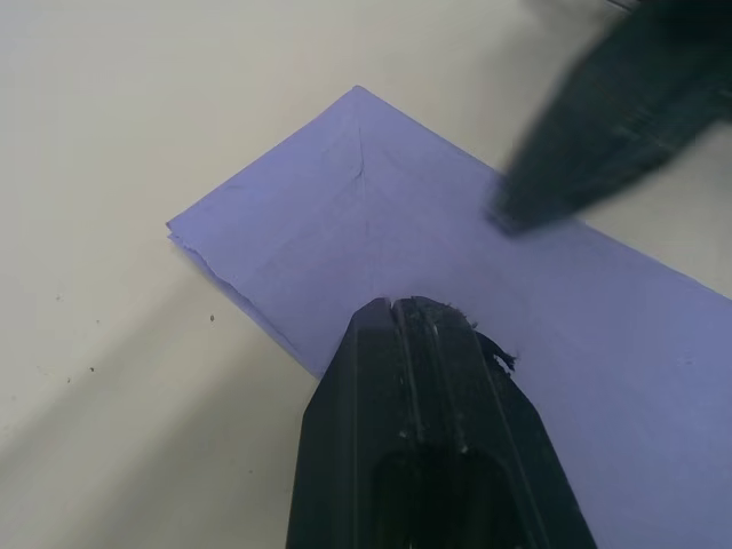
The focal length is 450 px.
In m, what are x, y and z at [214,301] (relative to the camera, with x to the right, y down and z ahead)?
(-0.034, 0.006, 0.100)

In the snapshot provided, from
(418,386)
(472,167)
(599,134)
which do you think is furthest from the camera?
(472,167)

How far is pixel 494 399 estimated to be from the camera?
0.204 feet

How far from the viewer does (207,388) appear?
0.302 feet

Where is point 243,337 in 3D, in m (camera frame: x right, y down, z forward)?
(-0.027, 0.014, 0.097)

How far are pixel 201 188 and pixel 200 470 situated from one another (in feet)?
0.214

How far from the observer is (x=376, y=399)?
0.198 feet

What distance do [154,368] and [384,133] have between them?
8.4 centimetres

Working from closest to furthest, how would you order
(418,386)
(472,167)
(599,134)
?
1. (418,386)
2. (599,134)
3. (472,167)

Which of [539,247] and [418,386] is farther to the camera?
[539,247]

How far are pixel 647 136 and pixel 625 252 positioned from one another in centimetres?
3.3

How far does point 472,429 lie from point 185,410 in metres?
0.060

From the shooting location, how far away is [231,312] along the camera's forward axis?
99 mm

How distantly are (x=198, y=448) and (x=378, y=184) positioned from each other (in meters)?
0.074

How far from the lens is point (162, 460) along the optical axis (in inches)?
3.36

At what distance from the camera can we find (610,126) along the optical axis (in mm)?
89

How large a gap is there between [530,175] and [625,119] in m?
0.020

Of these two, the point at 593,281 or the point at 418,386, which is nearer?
the point at 418,386

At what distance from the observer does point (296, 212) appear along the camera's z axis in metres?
0.112

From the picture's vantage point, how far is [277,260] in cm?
10.5

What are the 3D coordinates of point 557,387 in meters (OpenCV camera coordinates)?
(0.039, 0.023, 0.091)

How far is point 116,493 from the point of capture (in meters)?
0.082
